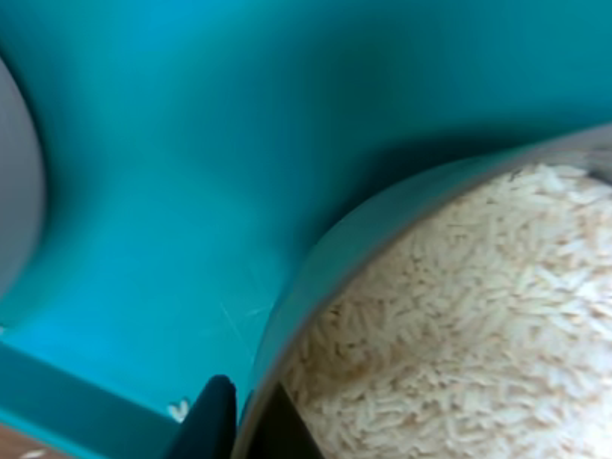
1. How much farther off is pixel (245, 367) than pixel (475, 154) (cm)? A rough figure will do. Say it as you would aloud.
Two centimetres
2. I need to know which of pixel (312, 331) and pixel (173, 355) is farther from the camera.
Pixel (173, 355)
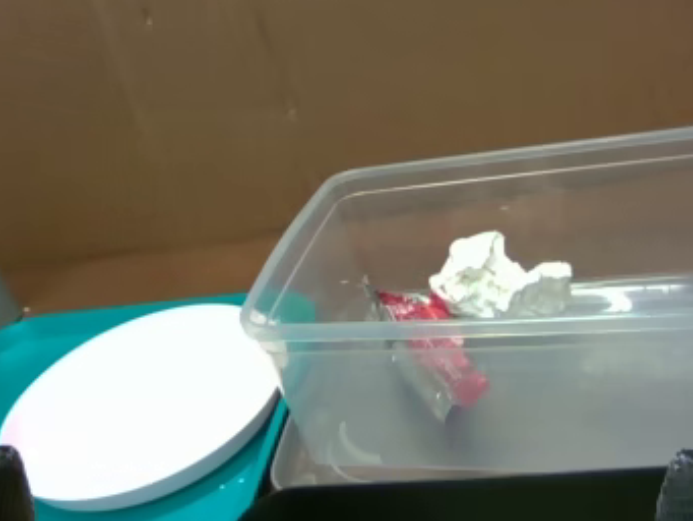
3. How much farther off is pixel (190, 220) than pixel (334, 228) (cm)? A rough figure will do. Say it as you would aloud.
Twenty-five centimetres
4. I need to know which of pixel (523, 452) and pixel (267, 182) is farther from the camera.
Pixel (267, 182)
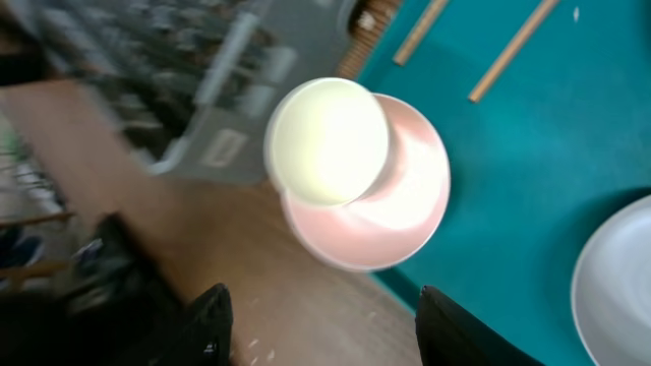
5. How much farther off is pixel (102, 100) than pixel (548, 50) (cm)? A rough figure will do. Say it as you would aloud.
Six centimetres
6. I need to know which of pixel (332, 283) and pixel (235, 340) is farther from the camera.
Pixel (235, 340)
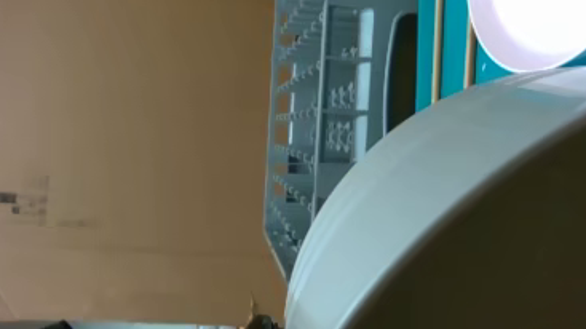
7. How much farther off is pixel (481, 56) than pixel (414, 158) (cm)? A rough figure will do. Say it as you would aloud.
Thirty-one centimetres
